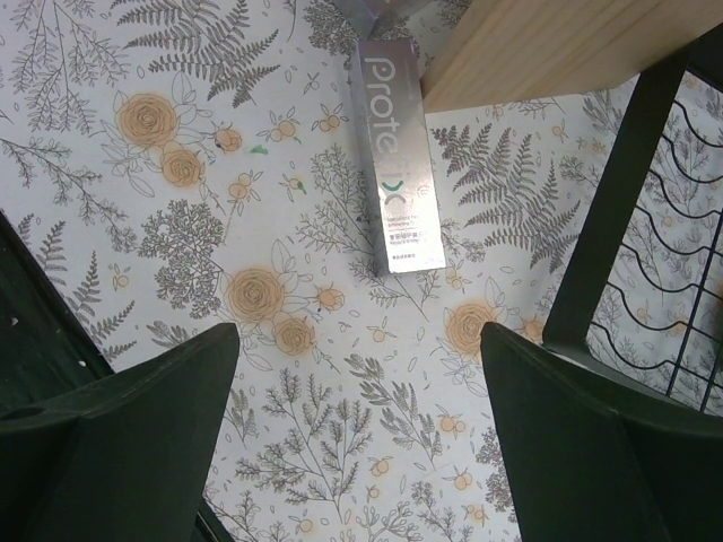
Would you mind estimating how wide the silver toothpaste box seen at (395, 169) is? 1.9 inches
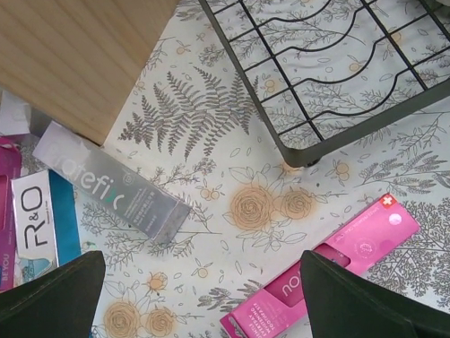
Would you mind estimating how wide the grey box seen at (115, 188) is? 1.7 inches
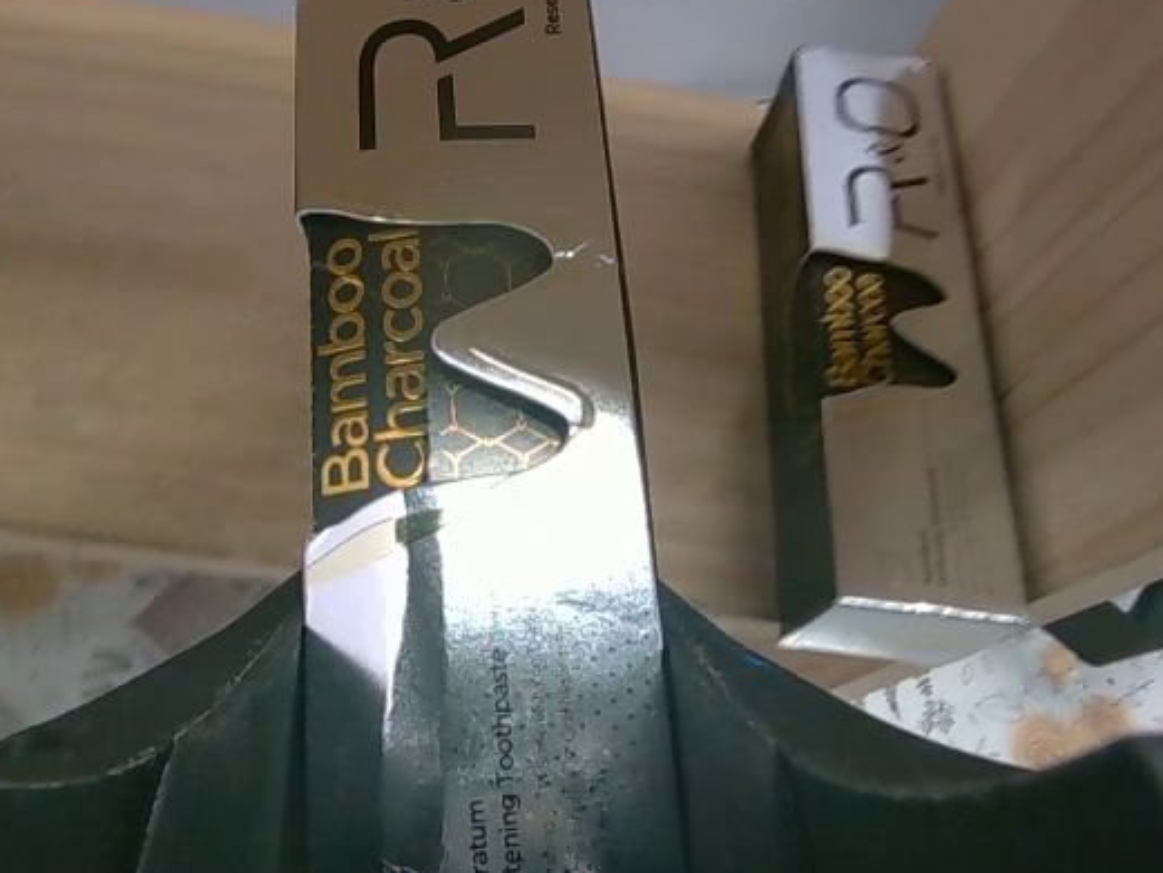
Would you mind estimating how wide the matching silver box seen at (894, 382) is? 2.3 inches
